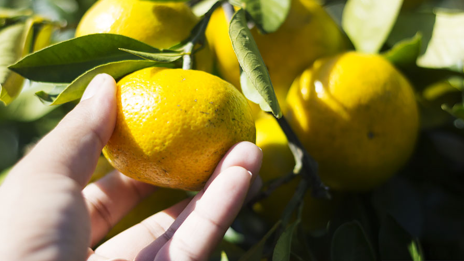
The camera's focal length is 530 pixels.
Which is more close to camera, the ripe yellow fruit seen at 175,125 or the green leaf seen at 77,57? the ripe yellow fruit
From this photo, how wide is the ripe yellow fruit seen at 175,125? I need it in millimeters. 58mm
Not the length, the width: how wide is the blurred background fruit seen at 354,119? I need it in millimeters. 64mm
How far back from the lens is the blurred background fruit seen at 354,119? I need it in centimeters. 24.4cm
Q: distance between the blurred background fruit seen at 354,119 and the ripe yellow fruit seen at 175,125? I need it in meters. 0.090m
